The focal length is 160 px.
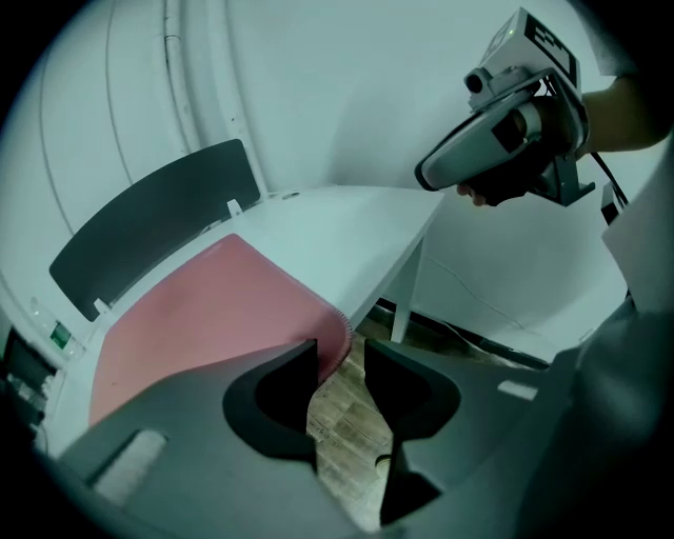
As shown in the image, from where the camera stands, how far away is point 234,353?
11.6 cm

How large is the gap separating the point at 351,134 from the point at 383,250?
1.602ft

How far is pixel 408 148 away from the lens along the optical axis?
383 millimetres

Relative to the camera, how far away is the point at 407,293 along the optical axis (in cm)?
47.9

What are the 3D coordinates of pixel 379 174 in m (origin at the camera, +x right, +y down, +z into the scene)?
(0.138, -0.313, 0.482)

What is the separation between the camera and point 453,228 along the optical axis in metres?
0.411

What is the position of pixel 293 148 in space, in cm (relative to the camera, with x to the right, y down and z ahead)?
(-19.6, -51.4, 58.4)

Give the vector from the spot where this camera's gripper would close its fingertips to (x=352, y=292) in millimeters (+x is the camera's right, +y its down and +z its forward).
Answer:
(5, -29, 43)

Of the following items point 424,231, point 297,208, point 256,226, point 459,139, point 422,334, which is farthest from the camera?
point 422,334

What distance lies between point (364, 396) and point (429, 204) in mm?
787

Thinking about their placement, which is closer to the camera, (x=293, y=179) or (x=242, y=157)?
(x=242, y=157)

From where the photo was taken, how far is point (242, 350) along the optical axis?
0.119m

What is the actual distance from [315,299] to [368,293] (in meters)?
0.051

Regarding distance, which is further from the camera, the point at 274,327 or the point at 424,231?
the point at 424,231

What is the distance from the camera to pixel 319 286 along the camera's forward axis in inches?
6.56

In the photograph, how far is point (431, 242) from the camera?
0.465 meters

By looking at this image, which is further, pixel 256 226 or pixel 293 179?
pixel 293 179

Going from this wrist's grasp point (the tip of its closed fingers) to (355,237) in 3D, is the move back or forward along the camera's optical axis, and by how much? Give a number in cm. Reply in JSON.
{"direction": "forward", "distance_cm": 12.1}

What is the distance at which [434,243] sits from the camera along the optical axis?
461 millimetres

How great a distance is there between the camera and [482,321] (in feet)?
1.582

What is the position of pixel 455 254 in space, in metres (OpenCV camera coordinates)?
(0.369, -0.040, 0.435)

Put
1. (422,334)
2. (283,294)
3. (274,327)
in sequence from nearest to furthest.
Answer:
(274,327)
(283,294)
(422,334)

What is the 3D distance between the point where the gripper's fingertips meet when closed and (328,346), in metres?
0.018

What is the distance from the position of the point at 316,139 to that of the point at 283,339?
67.4cm

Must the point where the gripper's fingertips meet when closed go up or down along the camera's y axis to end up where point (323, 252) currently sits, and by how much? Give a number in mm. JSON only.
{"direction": "up", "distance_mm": 74}

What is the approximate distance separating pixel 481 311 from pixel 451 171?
642mm
